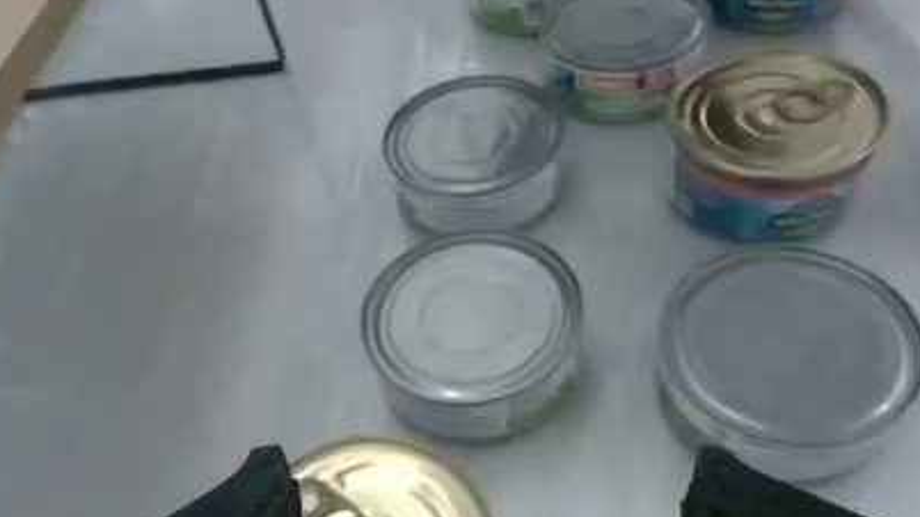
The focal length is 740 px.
- is the gold-topped tin at (x=783, y=110) thinner than 6 centimetres across
1. Yes
2. No
- 2.
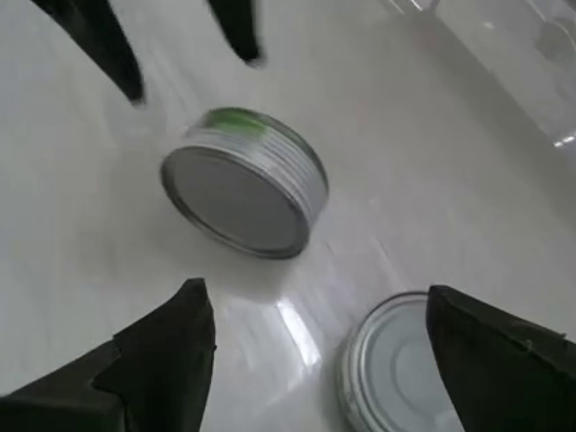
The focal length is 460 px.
- is the can at (x=242, y=178) thinner than 4 centimetres across
1. No
2. Yes
- 1.
